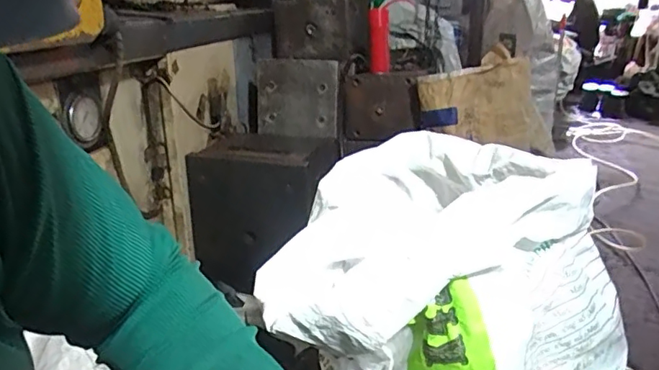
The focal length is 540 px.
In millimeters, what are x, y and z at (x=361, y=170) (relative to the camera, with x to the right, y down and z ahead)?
(45, -21, 767)

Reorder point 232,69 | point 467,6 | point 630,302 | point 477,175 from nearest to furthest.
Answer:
1. point 477,175
2. point 630,302
3. point 232,69
4. point 467,6

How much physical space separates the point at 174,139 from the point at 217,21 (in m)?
0.540

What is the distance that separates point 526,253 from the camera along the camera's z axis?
1.705 ft

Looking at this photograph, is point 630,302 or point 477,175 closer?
point 477,175

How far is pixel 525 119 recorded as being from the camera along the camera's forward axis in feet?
4.998

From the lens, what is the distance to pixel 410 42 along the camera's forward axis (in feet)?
7.848

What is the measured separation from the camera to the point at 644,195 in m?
2.417

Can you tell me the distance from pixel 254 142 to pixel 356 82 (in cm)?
40.5

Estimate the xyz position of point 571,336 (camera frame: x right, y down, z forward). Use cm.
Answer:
(25.3, 15.8, 55.6)

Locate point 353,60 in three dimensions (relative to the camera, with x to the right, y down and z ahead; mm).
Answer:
(79, -413, 1794)

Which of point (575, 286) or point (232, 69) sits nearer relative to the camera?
point (575, 286)

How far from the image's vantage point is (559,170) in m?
0.582

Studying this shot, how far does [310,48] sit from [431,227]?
137.2cm

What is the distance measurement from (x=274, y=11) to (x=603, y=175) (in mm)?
1760

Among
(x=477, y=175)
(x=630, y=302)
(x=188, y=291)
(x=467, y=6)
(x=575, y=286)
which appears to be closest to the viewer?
(x=188, y=291)

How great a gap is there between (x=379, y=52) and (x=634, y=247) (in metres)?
1.058

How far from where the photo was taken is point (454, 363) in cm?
48.3

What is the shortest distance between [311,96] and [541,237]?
3.748 ft

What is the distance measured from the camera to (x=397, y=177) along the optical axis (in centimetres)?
75.3

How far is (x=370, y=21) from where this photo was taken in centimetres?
174.5

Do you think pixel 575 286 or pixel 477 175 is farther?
pixel 477 175

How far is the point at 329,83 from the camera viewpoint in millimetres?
1603
